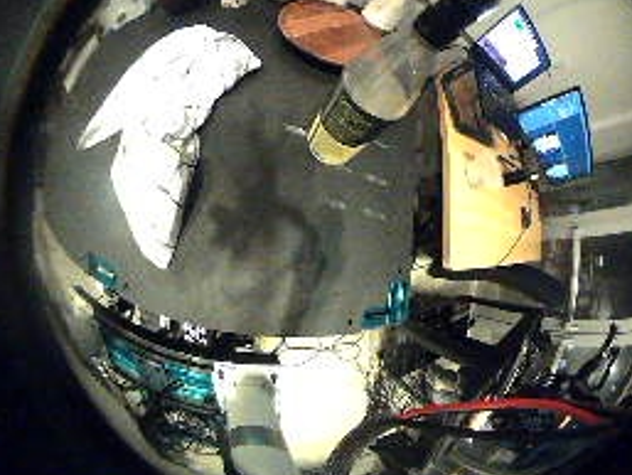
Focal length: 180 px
How far is the surface at <426, 43> from where the picture was taken? Use a full sentence. The camera's distance to the surface at <426, 43> comes out to 6.5 centimetres.
How far is the surface at <242, 116> from where the picture was taken? Use a full sentence. The distance between the lens and the surface at <242, 116> is 25.1 centimetres.
The surface at <296, 264> — depth? Use a full sentence. In this image, the depth of the surface at <296, 264> is roughly 27.8 centimetres.
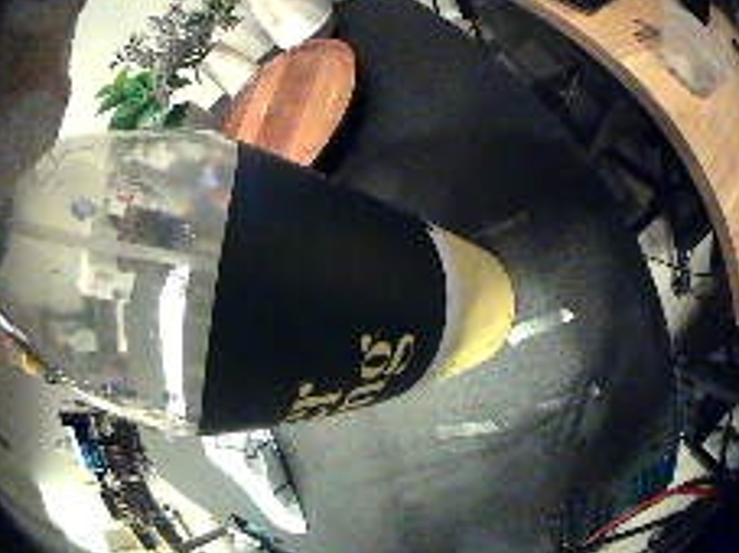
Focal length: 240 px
How far is the surface at <457, 255> from where the picture was taken? Use a full sentence. The camera's distance to the surface at <457, 255> comes out to 11.2 centimetres.
How far is the surface at <509, 86> from where the picture was taken? Use a full sentence. The distance between the lens and the surface at <509, 86> is 16.2 centimetres.
The surface at <489, 401> — depth? Use a full sentence. In this image, the depth of the surface at <489, 401> is roughly 16.2 centimetres.
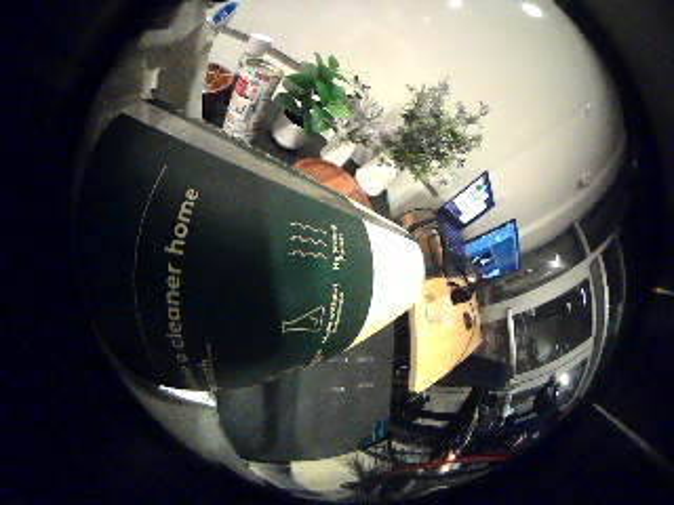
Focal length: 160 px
How far is the surface at <314, 78> from where the picture was taken? Use a full sentence. The camera's distance to the surface at <314, 78> comes out to 22.9 centimetres.
How far is the surface at <373, 106> from where the picture was taken? Use a full sentence. The distance between the lens and the surface at <373, 106> is 33.7 centimetres.
The surface at <449, 255> — depth? Use a full sentence. In this image, the depth of the surface at <449, 255> is roughly 51.3 centimetres.
